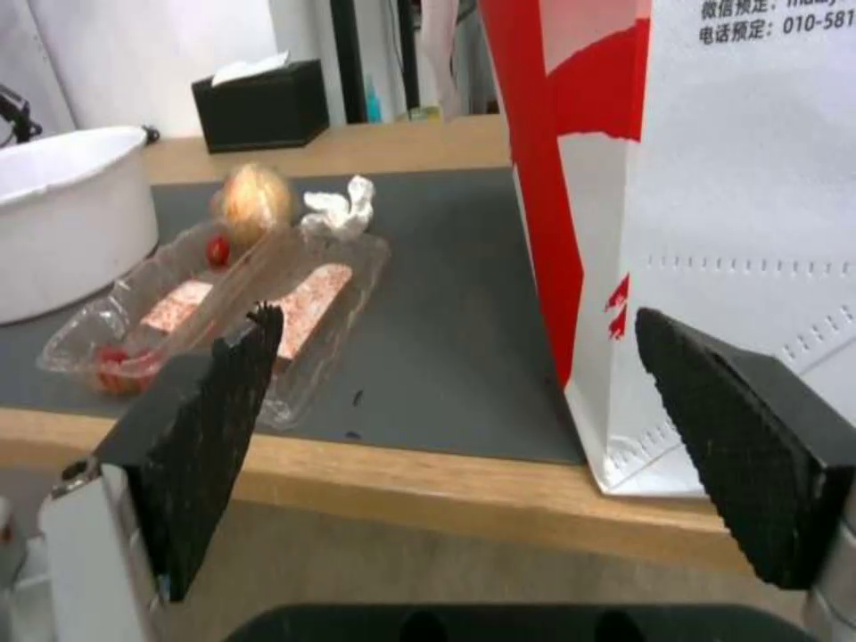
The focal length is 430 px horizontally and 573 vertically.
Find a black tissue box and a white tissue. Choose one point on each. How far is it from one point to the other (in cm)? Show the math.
Black tissue box: pixel (268, 110), depth ≈ 80.5 cm
White tissue: pixel (346, 219), depth ≈ 46.4 cm
Offset across the image ≈ 29.8 cm
Depth offset = 80.5 - 46.4 = 34.1 cm
Total distance = √(offset across the image² + depth offset²) = √(29.8² + 34.1²) = 45.3 cm
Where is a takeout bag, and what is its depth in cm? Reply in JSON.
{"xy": [682, 132], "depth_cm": 16.4}
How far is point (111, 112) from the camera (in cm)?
100.2
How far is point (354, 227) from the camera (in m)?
0.469
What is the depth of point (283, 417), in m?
0.296
